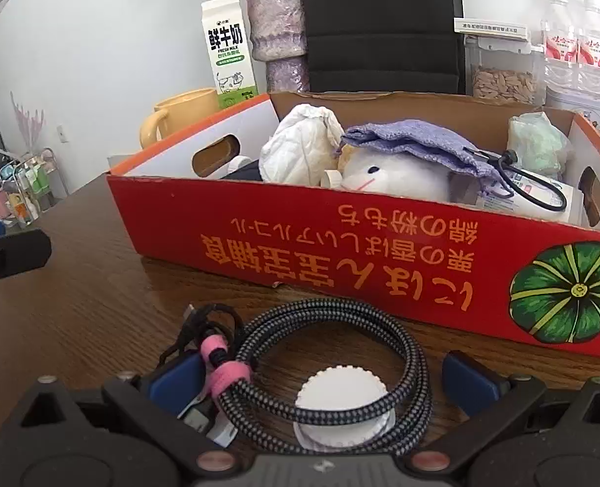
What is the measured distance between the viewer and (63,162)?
4.774 feet

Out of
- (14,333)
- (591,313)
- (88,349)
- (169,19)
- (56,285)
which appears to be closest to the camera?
(591,313)

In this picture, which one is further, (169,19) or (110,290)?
(169,19)

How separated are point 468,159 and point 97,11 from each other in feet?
4.103

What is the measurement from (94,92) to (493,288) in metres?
1.375

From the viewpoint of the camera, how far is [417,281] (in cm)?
15.5

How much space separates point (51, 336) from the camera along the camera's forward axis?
8.13 inches

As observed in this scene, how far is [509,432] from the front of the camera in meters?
0.061

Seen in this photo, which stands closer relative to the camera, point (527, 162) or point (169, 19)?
point (527, 162)

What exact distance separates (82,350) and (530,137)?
13.68 inches

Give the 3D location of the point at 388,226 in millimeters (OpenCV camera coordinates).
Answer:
(36, -7, 146)

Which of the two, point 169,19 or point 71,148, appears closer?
point 169,19

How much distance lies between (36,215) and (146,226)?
1730 millimetres

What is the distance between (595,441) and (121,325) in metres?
0.234

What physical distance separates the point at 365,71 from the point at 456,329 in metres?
0.488

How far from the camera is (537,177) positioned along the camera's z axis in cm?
18.4

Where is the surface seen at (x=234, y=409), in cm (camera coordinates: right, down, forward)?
(-2.2, 5.4, 11.0)

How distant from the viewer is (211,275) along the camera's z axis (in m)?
0.232

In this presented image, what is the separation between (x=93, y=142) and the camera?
4.062 ft

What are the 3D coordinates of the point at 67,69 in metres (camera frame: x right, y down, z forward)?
(-0.910, -0.688, 1.091)

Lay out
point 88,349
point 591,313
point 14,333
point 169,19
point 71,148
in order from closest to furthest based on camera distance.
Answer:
1. point 591,313
2. point 88,349
3. point 14,333
4. point 169,19
5. point 71,148

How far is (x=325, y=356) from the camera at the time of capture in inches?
6.43

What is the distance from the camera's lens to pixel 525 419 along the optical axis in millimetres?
65
